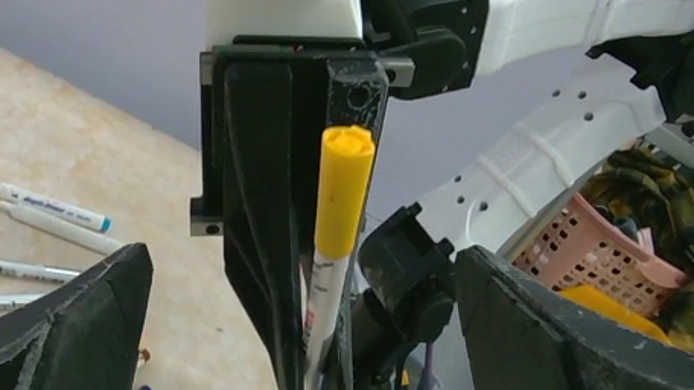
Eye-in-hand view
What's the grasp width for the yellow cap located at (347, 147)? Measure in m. 0.01 m.
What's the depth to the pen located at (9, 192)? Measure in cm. 47 cm.
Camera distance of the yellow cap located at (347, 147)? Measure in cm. 14 cm.
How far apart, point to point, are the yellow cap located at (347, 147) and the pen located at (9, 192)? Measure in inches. 16 in.
